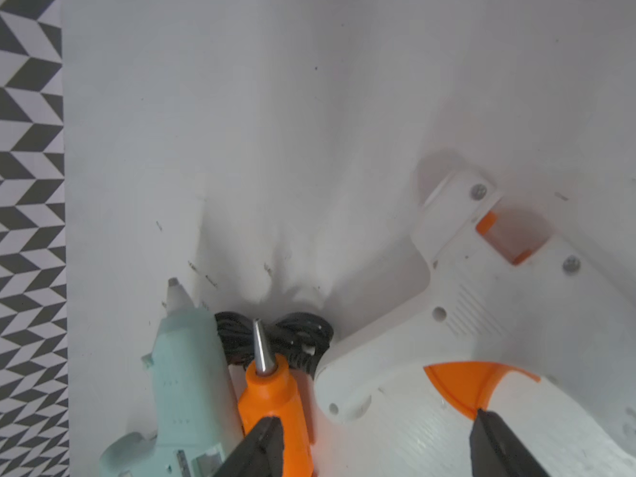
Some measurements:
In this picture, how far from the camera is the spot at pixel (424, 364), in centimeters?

approx. 11.7 centimeters

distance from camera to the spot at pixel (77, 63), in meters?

approx. 0.228 meters

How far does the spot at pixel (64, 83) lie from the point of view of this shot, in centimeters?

approx. 24.2 centimeters

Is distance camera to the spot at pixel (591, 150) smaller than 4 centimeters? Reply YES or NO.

NO

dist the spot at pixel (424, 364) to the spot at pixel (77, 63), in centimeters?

approx. 27.7 centimeters

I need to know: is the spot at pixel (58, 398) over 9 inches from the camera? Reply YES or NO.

YES

